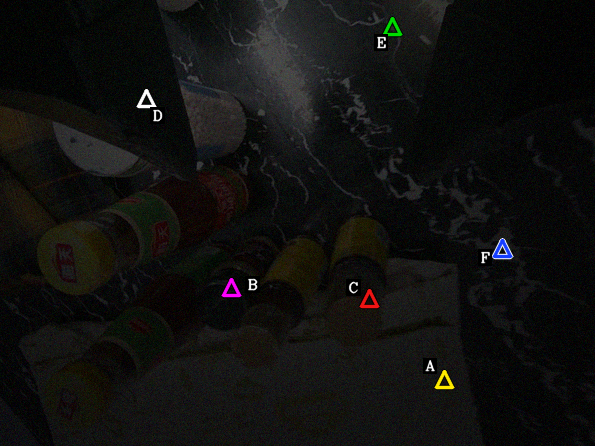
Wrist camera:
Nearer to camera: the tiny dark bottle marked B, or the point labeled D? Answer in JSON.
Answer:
{"value": "point labeled D"}
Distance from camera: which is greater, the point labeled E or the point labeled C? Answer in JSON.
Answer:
{"value": "point labeled E"}
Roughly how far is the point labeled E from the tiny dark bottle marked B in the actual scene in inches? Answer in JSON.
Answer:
{"value_in": 9.1}
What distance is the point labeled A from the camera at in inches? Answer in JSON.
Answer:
{"value_in": 12.0}
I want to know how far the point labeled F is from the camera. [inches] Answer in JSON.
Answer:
{"value_in": 11.9}
